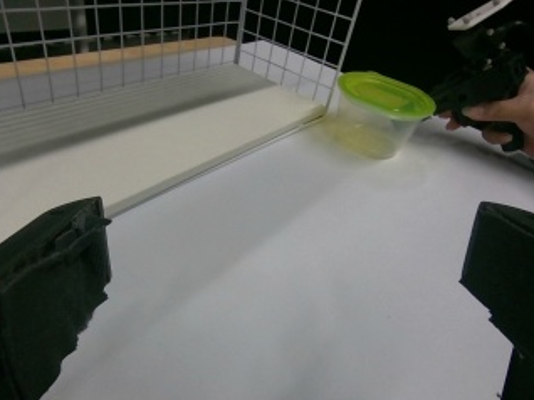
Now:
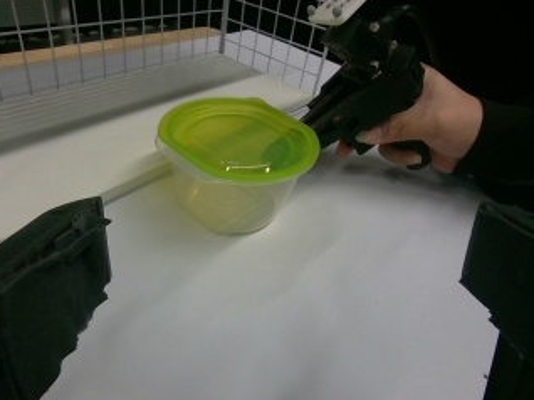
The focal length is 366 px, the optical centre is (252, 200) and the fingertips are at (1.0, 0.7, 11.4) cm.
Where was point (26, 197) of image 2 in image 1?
[47, 203]
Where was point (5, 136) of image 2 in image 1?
[28, 143]
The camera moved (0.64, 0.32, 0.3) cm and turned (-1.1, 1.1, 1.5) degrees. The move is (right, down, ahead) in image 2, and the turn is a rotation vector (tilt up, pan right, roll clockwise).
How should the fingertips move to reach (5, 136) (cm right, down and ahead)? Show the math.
Same point in image 1: (28, 143)
Lens distortion: small
Corrected for the turn = (28, 143) rotated by (1.1, -1.1, -1.5) degrees = (16, 141)
Parallax in x = 16 − 5 = 11 px
Pixels from centre = 16 − 252 = -236 px
Depth = (focal length × move right − pixels from centre × move ahead) / parallax = (366 × 0.64 − (-236) × 0.3) / 11 = (234.24 − (-70.8)) / 11 = 305.04 / 11 = 27.7 cm
Right of the camera ≈ -18.9 cm
Down from the camera ≈ -4.9 cm
Offset = (right, down, depth) − fingertips = (-18.9, -4.9, 27.7) − (1.0, 0.7, 11.4) = (-19.9, -5.6, 16.3) cm
Between the fingers? no
